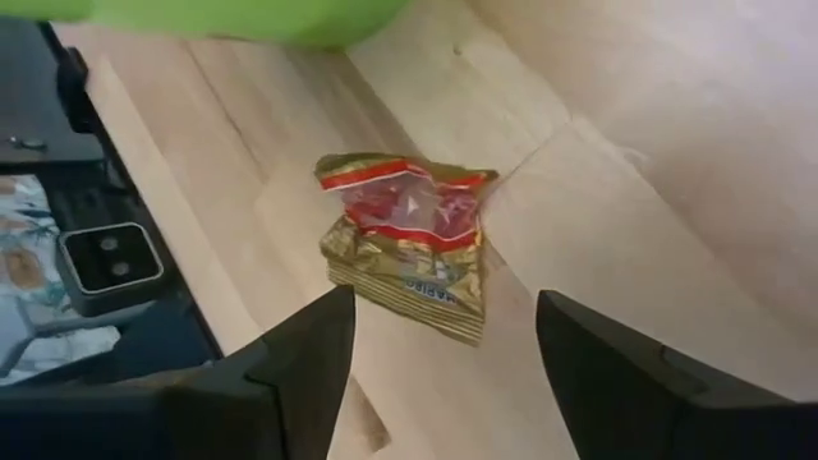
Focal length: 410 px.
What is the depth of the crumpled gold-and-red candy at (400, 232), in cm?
16.1
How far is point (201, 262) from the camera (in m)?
0.244
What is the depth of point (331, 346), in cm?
8.2
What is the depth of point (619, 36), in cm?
10.8
